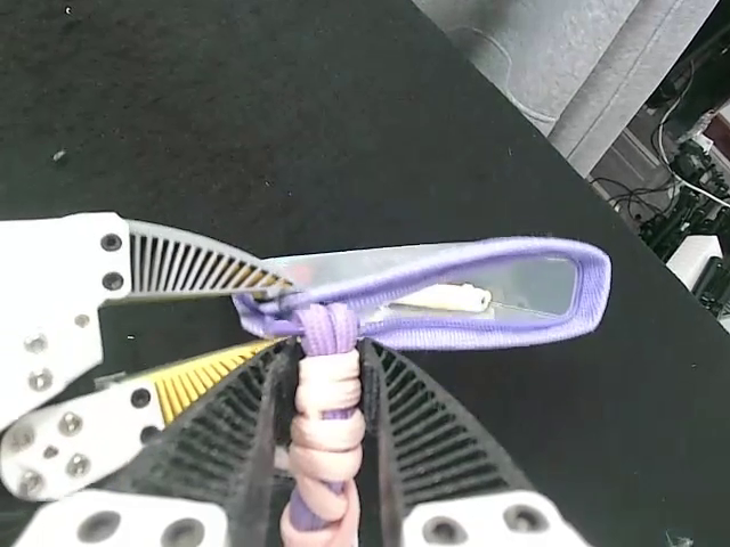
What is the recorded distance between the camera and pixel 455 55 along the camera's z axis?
45.6cm

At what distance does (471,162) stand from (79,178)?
0.293 m

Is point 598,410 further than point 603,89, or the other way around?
point 603,89

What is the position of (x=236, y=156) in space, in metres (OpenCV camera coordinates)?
(-0.089, -0.083, 0.377)

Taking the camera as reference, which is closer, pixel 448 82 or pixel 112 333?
pixel 112 333

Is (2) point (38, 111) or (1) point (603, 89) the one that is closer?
(2) point (38, 111)

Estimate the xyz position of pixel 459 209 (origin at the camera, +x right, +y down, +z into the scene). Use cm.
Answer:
(8.0, -4.9, 41.4)

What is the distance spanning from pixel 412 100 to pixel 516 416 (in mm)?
262

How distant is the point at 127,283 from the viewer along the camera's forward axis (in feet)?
0.579

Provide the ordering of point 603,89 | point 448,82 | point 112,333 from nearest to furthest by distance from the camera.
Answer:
point 112,333, point 448,82, point 603,89

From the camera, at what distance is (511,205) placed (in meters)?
0.427

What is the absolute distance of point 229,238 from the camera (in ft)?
1.178

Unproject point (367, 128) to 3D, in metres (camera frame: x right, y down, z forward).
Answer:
(0.007, -0.113, 0.412)

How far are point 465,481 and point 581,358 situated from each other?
35.7cm

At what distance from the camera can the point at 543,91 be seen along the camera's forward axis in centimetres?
60.7

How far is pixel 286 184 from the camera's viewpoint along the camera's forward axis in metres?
0.381

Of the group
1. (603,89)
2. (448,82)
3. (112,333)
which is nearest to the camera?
(112,333)

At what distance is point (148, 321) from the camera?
33.1 cm

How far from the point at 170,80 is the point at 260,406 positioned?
343 mm

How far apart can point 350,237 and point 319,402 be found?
0.266 m

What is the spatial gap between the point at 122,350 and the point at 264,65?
0.235 m

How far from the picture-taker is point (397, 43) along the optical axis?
1.452ft

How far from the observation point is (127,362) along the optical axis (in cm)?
32.2
